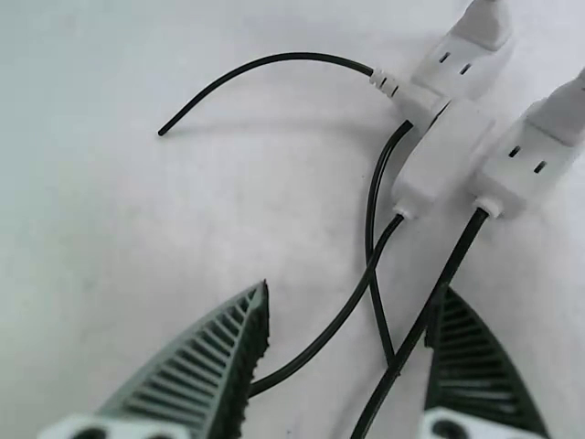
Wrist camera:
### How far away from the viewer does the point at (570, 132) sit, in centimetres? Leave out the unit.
15.3

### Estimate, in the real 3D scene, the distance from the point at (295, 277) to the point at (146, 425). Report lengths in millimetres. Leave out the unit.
99

